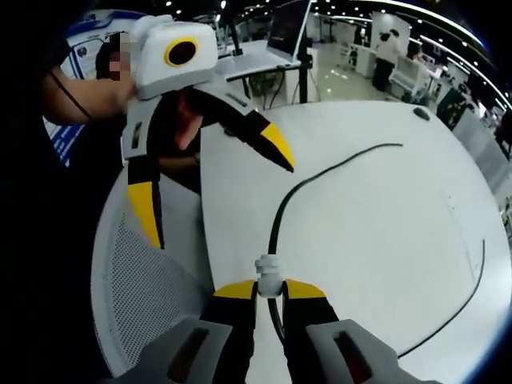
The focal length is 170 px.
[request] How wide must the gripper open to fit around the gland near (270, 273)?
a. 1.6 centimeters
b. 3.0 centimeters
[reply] a
